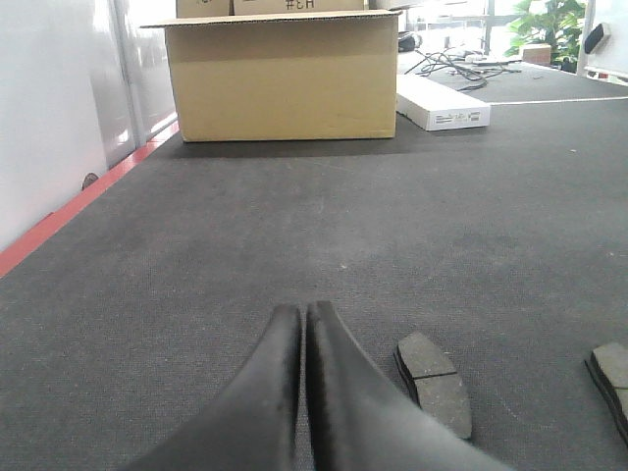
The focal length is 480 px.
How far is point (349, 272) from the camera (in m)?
0.504
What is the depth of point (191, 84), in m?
1.007
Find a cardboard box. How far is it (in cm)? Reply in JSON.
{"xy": [292, 76], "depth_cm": 98.0}
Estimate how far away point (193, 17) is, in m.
1.004
